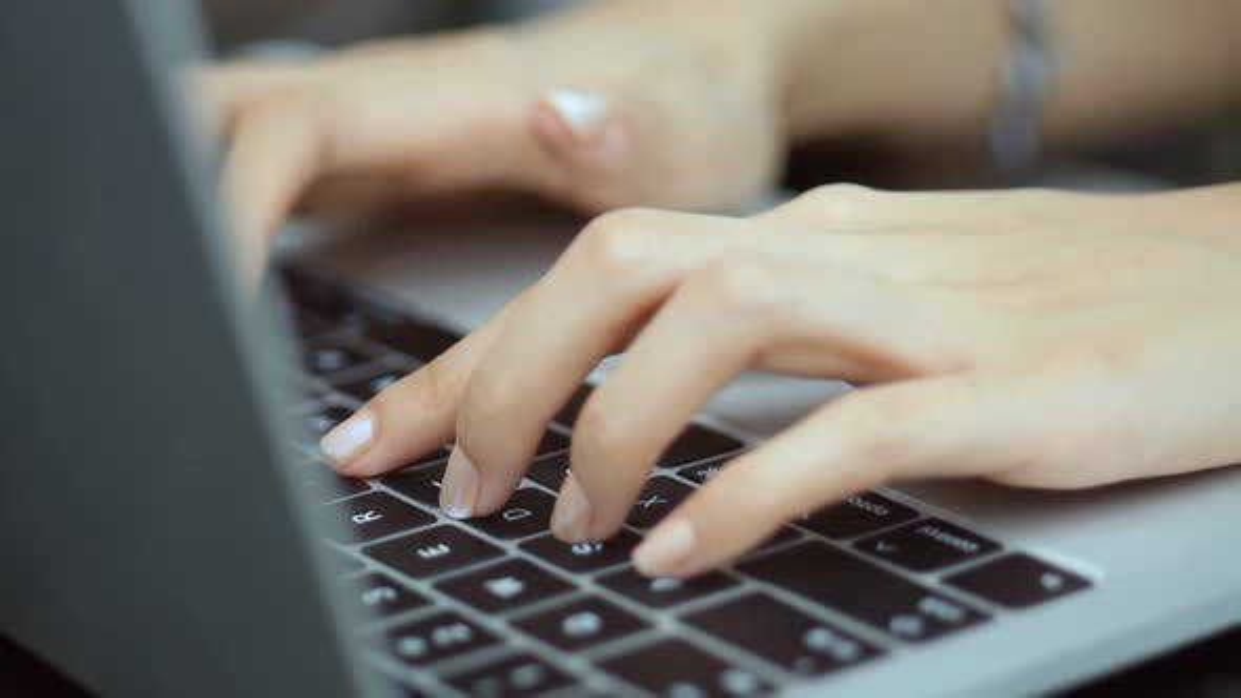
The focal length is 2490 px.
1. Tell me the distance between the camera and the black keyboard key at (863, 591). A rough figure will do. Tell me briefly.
Approximately 36 centimetres.
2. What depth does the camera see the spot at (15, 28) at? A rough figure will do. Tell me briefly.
It's 29 centimetres away.
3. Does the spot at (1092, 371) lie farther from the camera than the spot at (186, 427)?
Yes.
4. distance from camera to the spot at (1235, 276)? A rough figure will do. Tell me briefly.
About 42 centimetres.
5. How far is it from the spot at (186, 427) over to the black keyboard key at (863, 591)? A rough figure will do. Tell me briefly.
Somewhere around 11 centimetres.
